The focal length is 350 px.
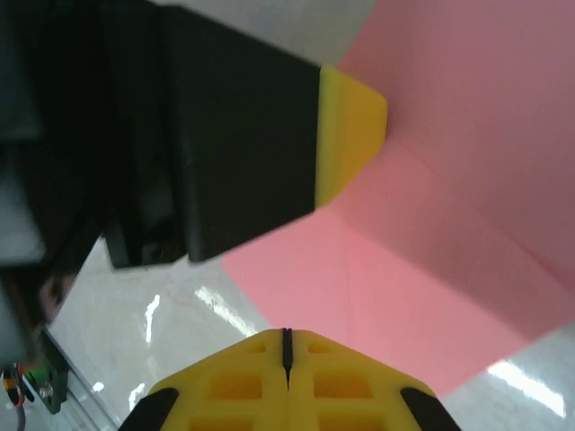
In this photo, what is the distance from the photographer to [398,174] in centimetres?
11.5

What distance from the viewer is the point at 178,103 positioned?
7.1 cm

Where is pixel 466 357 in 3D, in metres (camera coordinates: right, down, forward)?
(0.060, 0.046, 0.114)

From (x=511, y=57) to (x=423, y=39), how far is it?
0.95 inches

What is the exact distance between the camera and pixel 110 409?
276mm

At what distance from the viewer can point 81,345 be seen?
0.941 feet

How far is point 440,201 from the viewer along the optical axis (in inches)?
4.30

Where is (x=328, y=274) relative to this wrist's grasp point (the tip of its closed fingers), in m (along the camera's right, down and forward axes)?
(0.016, -0.013, 0.045)

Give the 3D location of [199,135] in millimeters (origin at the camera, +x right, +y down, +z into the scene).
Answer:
(-18, -17, 74)

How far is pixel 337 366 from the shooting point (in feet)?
0.232

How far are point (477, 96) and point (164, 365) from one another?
21.7cm

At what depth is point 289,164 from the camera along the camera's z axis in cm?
8.3

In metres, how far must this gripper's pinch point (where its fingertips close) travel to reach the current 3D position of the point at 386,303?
0.049

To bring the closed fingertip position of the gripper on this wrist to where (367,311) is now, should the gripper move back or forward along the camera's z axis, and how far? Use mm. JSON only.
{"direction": "forward", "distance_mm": 39}

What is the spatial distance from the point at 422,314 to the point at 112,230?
0.100 m

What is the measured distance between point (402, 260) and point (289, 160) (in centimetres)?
6.1

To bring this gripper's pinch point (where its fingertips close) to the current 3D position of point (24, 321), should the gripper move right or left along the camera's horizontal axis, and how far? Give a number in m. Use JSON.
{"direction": "left", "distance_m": 0.047}

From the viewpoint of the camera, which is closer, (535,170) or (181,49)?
(181,49)

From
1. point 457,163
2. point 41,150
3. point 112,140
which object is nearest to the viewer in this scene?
point 41,150

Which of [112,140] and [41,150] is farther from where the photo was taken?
[112,140]

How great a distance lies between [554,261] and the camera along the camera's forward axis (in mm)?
95

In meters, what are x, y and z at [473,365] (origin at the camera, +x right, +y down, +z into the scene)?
(0.061, 0.048, 0.113)

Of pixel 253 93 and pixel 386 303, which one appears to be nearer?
pixel 253 93

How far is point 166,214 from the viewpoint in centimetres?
8.9

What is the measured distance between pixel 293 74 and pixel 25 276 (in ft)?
0.216

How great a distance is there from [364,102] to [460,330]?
79mm

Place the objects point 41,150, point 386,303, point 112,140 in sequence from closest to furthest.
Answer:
1. point 41,150
2. point 112,140
3. point 386,303
